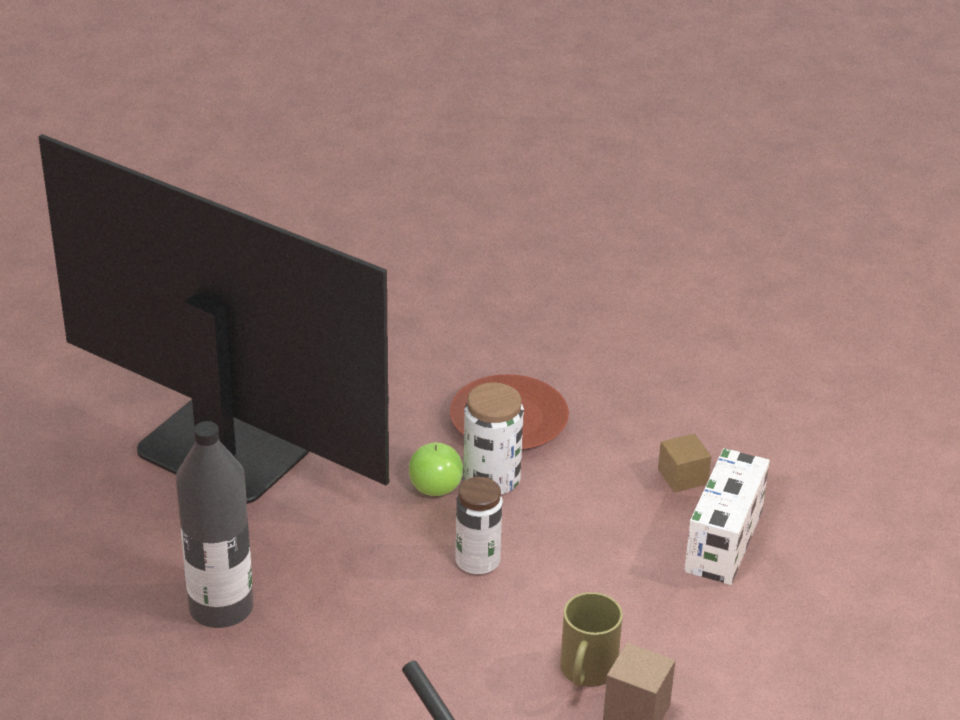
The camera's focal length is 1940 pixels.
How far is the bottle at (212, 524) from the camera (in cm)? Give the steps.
True size ~ 8.6 cm
Edge pixels: (180, 527), (247, 521)
Size in the image = sqrt((247 - 180)**2 + (527 - 521)**2) = 67 px
Depth = focal length * true size / size in the image = 1940 * 8.6 / 67 = 249.0 cm
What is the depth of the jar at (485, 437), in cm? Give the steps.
True size ~ 8.1 cm
Edge pixels: (464, 437), (521, 438)
Size in the image = sqrt((521 - 464)**2 + (438 - 437)**2) = 57 px
Depth = focal length * true size / size in the image = 1940 * 8.1 / 57 = 275.7 cm
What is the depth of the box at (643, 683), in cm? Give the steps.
True size ~ 8.6 cm
Edge pixels: (606, 679), (671, 687)
Size in the image = sqrt((671 - 606)**2 + (687 - 679)**2) = 65 px
Depth = focal length * true size / size in the image = 1940 * 8.6 / 65 = 256.7 cm
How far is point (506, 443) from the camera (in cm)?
276.0
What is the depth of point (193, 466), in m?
2.457
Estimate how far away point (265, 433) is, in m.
2.907
